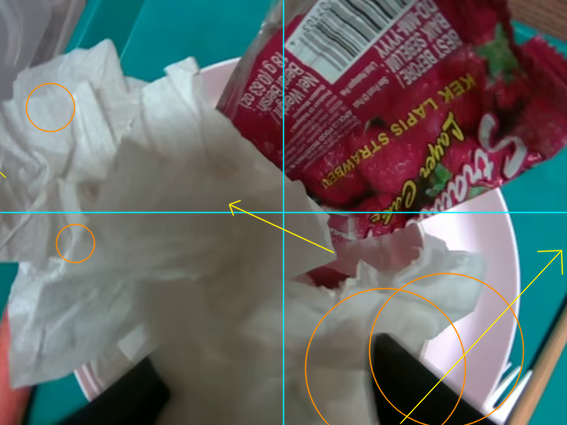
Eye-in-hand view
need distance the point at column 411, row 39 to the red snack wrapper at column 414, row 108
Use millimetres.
16mm.
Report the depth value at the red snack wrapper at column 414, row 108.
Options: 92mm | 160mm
92mm
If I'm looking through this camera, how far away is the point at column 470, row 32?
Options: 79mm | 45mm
79mm
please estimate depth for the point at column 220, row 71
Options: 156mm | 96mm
156mm
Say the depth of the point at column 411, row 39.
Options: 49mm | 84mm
84mm
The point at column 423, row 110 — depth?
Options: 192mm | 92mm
92mm
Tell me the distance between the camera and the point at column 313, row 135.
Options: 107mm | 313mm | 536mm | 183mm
107mm
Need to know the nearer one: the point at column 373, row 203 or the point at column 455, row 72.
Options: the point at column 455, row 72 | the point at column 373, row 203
the point at column 455, row 72
